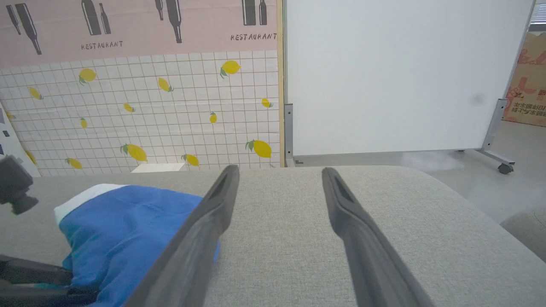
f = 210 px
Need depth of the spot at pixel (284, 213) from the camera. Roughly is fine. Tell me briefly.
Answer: It's about 32 centimeters away.
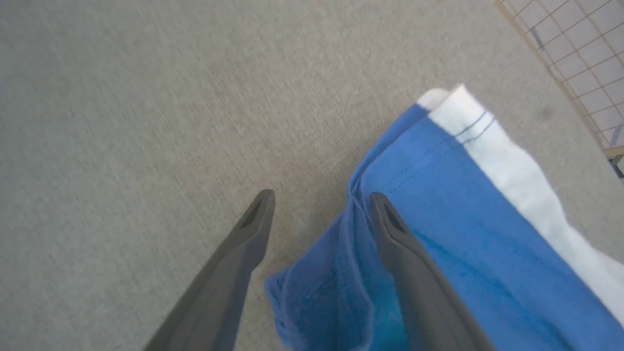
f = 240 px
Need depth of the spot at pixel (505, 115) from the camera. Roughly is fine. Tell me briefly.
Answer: It's about 17 centimeters away.
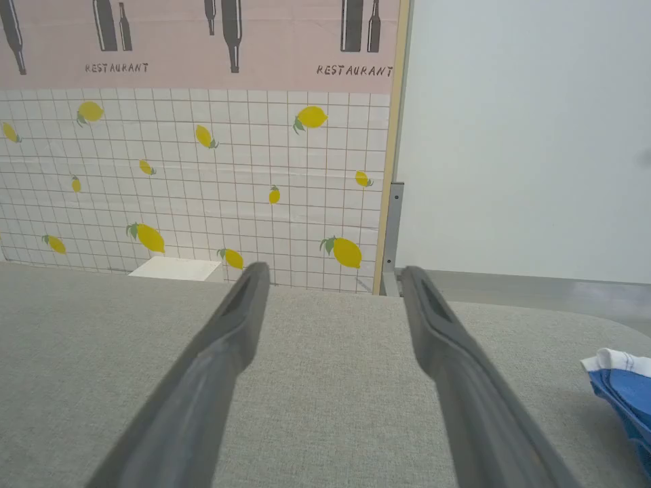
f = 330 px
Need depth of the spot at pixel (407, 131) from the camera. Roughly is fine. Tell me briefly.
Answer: It's about 93 centimeters away.
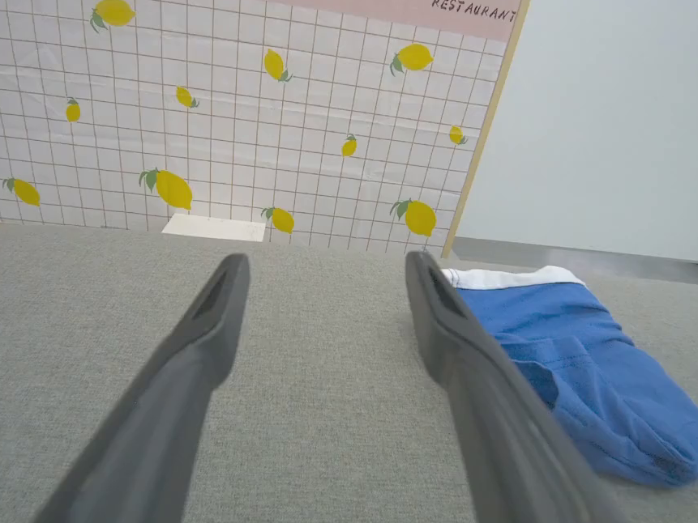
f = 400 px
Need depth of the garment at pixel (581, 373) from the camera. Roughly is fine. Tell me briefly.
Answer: It's about 26 centimeters away.
